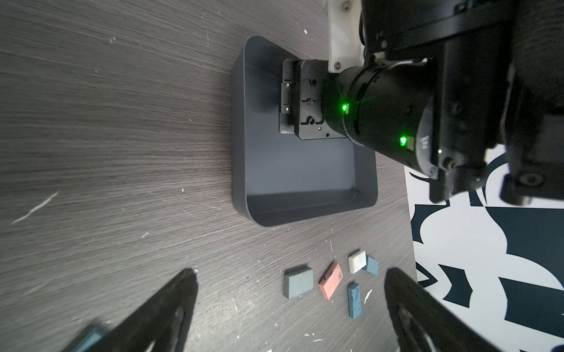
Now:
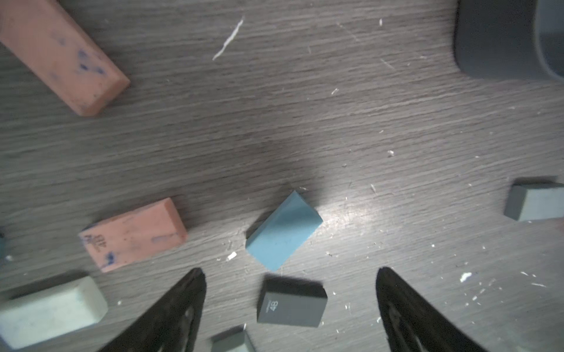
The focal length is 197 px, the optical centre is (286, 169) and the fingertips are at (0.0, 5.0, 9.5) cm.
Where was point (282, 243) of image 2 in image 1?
out of view
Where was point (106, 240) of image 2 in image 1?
out of view
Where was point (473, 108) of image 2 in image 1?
[251, 232]
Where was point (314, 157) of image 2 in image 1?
[121, 290]
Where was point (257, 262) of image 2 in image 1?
out of view
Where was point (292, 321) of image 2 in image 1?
out of view
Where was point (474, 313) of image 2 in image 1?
out of view
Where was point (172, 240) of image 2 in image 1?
out of view
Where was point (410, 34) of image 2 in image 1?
[204, 195]
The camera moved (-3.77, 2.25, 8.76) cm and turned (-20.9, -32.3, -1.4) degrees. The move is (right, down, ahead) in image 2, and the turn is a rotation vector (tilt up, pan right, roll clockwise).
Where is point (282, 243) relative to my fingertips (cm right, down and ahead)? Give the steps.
Same point in image 1: out of view, so can't triangulate
Depth by eye ≈ 12.0 cm
Right of the camera ≈ -0.3 cm
Down from the camera ≈ 4.2 cm
Offset = (right, down, depth) − fingertips = (-0.3, 4.2, 12.0) − (0.0, 5.0, 9.5) = (-0.3, -0.8, 2.5) cm
Between the fingers? no
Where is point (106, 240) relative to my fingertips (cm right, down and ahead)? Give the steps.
Same point in image 1: out of view, so can't triangulate
Depth by eye ≈ 10.3 cm
Right of the camera ≈ -9.5 cm
Down from the camera ≈ 3.5 cm
Offset = (right, down, depth) − fingertips = (-9.5, 3.5, 10.3) − (0.0, 5.0, 9.5) = (-9.5, -1.5, 0.8) cm
Between the fingers? no
